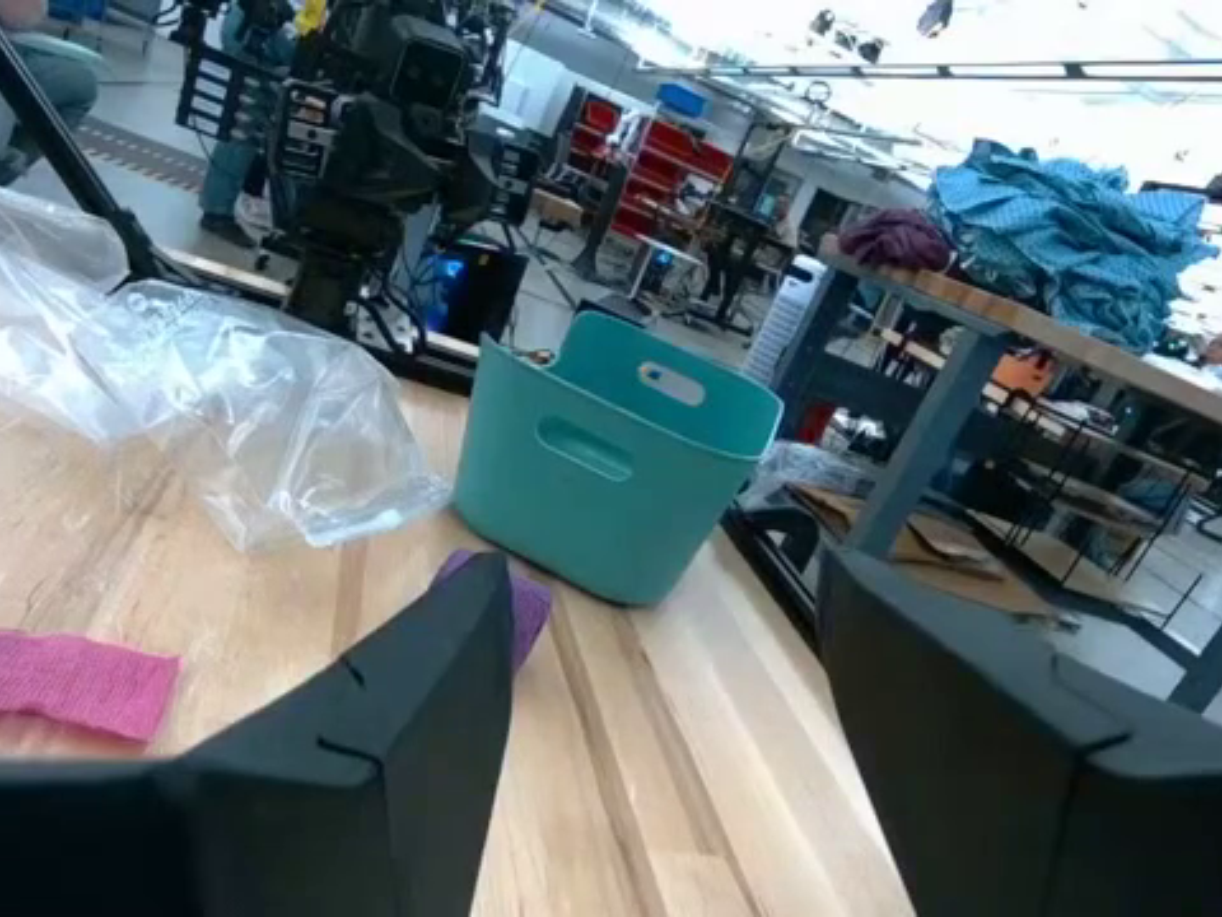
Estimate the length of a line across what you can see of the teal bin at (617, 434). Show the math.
Physical size: about 16.6 cm
Edge pixels: (473, 395), (721, 509)
Apparent size = sqrt((721 - 473)^2 + (509 - 395)^2) = 273 px
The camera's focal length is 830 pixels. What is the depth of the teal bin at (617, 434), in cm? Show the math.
Depth = focal length * physical size / apparent size = 830 * 16.6 / 273 = 50.5 cm
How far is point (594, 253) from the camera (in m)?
5.27
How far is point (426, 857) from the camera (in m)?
0.07
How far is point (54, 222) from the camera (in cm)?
59.6
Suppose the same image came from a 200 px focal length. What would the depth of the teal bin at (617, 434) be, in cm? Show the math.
Depth = focal length * physical size / apparent size = 200 * 16.6 / 273 = 12.2 cm
